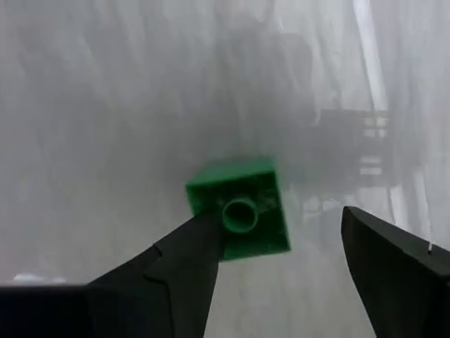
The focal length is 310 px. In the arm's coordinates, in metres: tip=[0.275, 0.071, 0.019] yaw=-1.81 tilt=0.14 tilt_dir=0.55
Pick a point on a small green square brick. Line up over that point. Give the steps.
Small green square brick: pixel (232, 188)
Where the gripper would land: (282, 217)
Gap right in the image ≈ -0.018 m
Gap up in the image ≈ 0.011 m
Image right, in the arm's axes = (cos(yaw), sin(yaw)) = (cos(-1.81), sin(-1.81)) = (-0.237, -0.972)
Image up, in the arm's axes = (-sin(yaw), cos(yaw)) = (0.972, -0.237)
Move = gap right * image right + gap up * image up = -0.018 * (-0.237, -0.972) + 0.011 * (0.972, -0.237) = (0.015, 0.015) m
Goal = tip + move = (0.275, 0.071) + (0.015, 0.015) = (0.290, 0.086) m
Length of the move = sqrt(0.015^2 + 0.015^2) = 0.021 m
Lined up before moving (within 0.02 m)? 0.021 >= 0.02, so no
